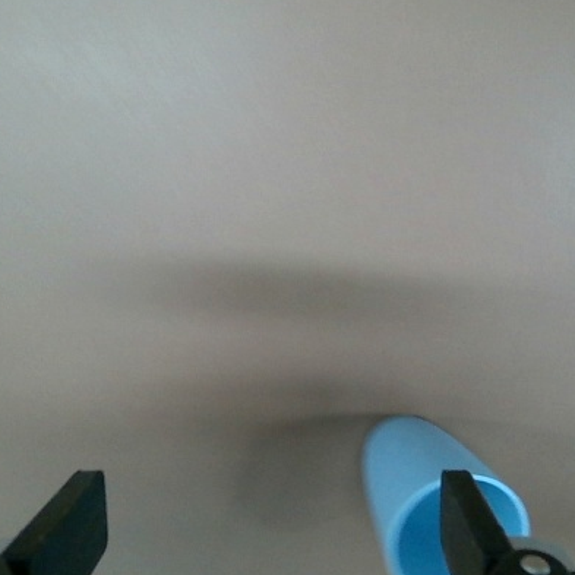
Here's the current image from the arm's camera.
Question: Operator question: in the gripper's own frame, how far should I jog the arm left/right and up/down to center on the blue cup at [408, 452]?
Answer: 6.8 centimeters to the right / 6.0 centimeters down

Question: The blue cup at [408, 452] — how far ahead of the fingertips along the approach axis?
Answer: Around 16.2 centimeters

